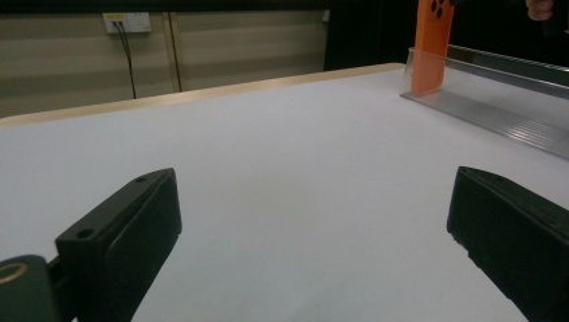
Camera-to-spot at (353, 79) range? -> 0.526m.
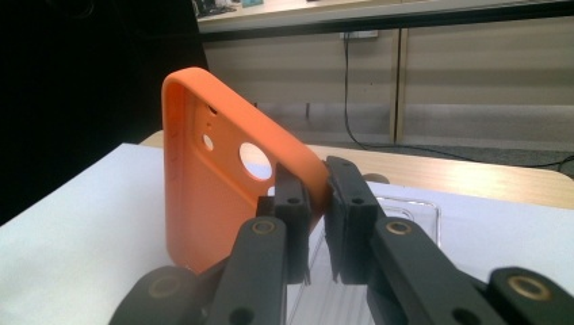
Camera-to-spot at (330, 39) range? -> 1.385m.
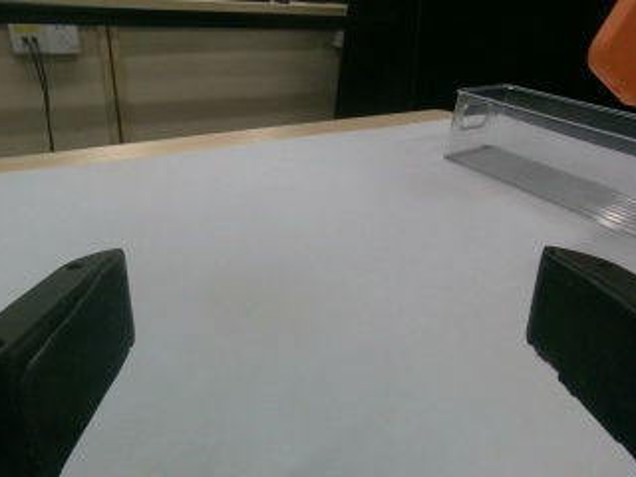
Camera-to-spot at (301, 80) range? -> 1.787m.
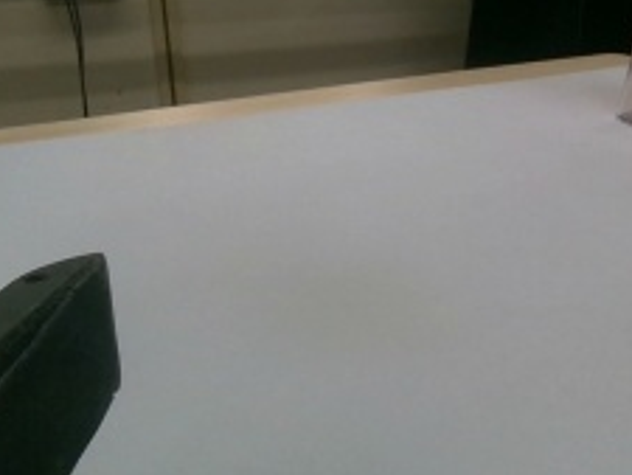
Camera-to-spot at (380, 299) range? -> 0.266m.
